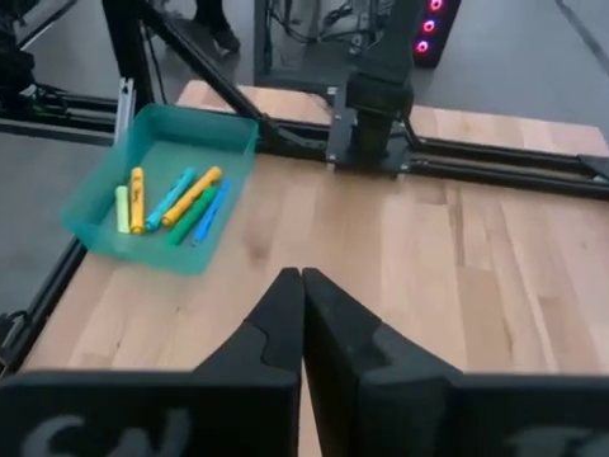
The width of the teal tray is 19.6 centimeters.
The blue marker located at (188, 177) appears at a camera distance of 61.7 centimeters.
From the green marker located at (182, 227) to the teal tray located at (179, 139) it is 20.0 centimeters.
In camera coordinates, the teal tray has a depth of 68.7 centimeters.
